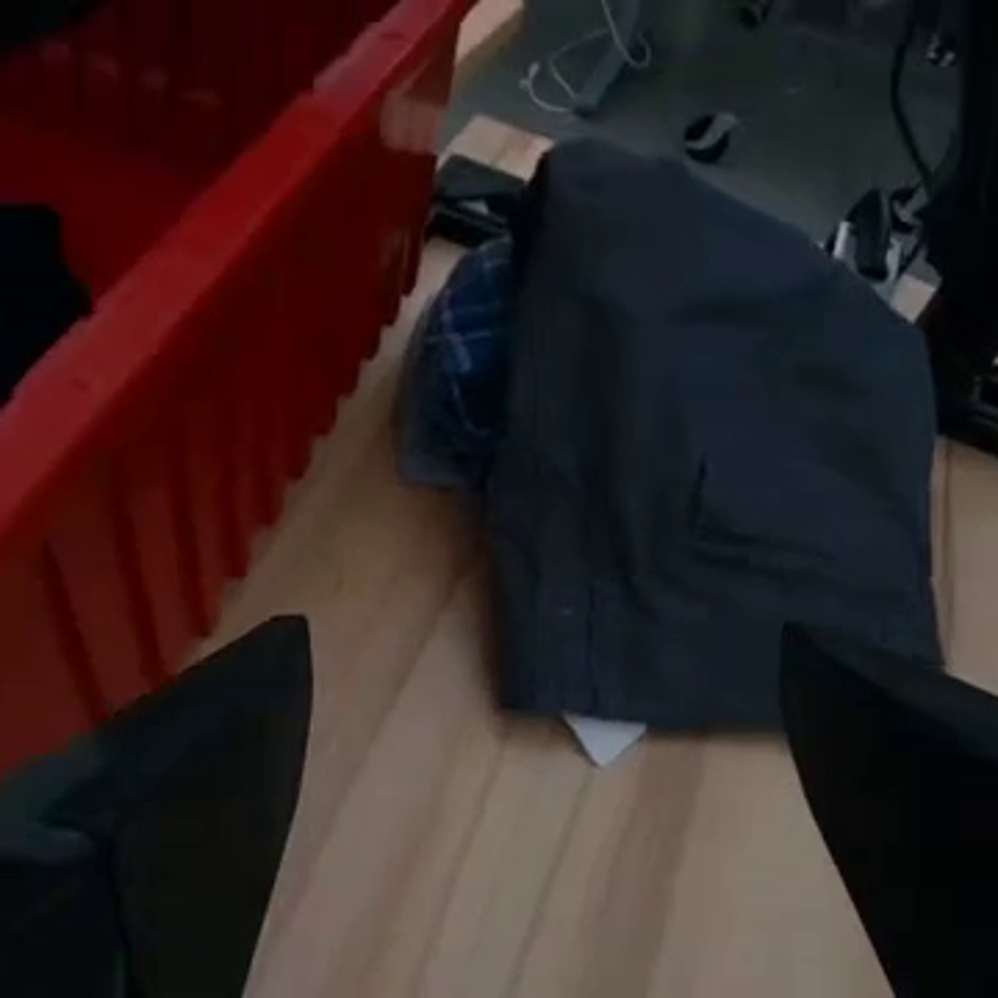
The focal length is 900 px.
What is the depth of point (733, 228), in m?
0.419
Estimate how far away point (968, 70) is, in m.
0.465
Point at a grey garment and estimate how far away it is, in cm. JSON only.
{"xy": [705, 444], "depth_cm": 40.2}
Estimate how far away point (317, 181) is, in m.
0.263
